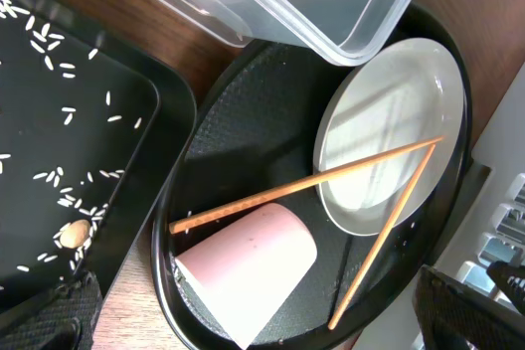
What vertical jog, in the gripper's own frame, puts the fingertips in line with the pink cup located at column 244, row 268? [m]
You'd move 0.073 m down.
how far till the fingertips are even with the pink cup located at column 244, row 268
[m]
0.086 m more.
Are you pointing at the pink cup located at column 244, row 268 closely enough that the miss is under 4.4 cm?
no
